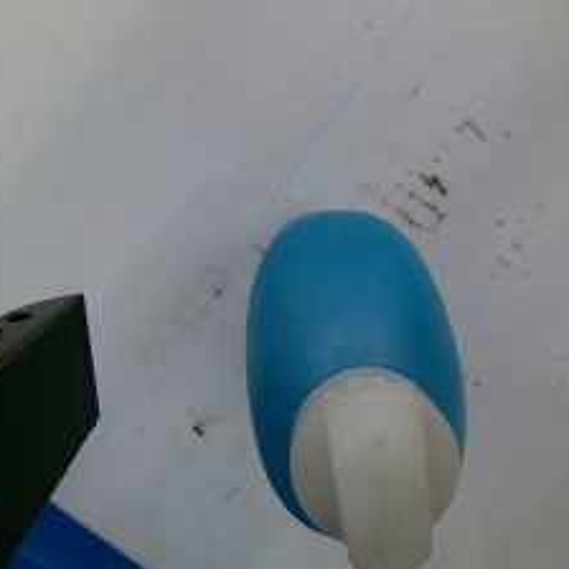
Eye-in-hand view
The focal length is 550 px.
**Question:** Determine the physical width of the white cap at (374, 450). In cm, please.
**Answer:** roughly 3 cm

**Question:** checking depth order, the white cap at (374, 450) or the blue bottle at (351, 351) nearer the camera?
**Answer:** the white cap

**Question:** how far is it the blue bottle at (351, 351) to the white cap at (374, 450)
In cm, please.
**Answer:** roughly 3 cm

